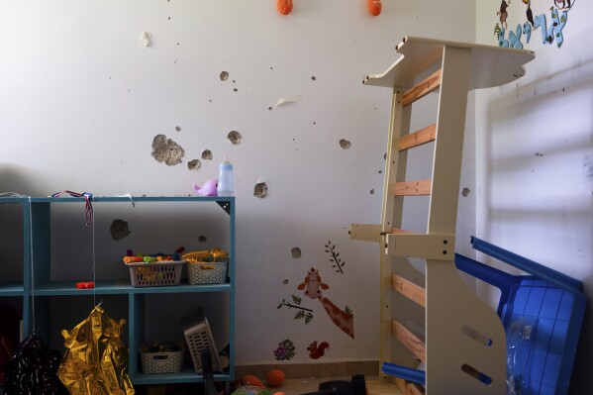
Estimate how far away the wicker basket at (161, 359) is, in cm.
214.1
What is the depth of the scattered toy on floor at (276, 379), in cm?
233.0
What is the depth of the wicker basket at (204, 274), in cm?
217.6
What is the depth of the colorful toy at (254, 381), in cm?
228.5
